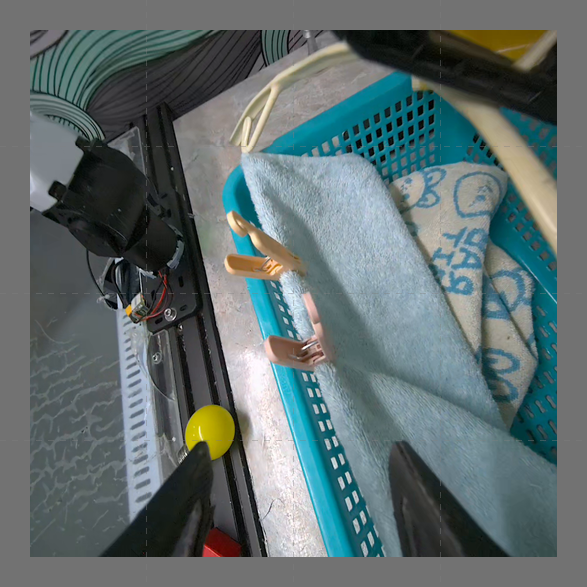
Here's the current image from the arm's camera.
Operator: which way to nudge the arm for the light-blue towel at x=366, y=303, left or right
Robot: Right
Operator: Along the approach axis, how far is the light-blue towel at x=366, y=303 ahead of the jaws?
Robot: 14.3 centimeters
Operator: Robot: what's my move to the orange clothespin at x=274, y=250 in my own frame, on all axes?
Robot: 1.3 centimeters to the left, 2.9 centimeters up, 10.5 centimeters forward
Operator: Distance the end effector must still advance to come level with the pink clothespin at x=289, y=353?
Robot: 6.7 centimeters
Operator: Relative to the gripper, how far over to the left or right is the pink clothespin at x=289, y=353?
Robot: 0.3 centimeters to the left
